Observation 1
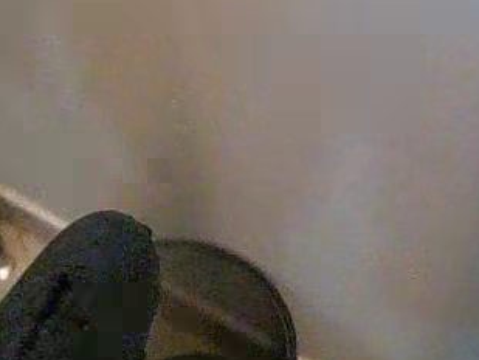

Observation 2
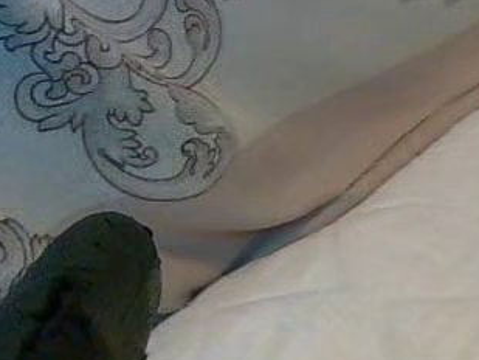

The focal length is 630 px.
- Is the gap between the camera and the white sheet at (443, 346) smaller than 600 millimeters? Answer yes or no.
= Yes.
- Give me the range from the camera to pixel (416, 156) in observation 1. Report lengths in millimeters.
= 438
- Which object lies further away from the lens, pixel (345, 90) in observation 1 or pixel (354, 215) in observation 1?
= pixel (354, 215) in observation 1
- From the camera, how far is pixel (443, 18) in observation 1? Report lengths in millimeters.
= 351
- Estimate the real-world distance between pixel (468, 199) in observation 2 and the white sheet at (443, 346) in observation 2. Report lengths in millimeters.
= 163
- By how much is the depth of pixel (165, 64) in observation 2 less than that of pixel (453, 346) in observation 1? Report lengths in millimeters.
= 203
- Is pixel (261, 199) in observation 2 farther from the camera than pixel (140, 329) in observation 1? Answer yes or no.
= Yes.
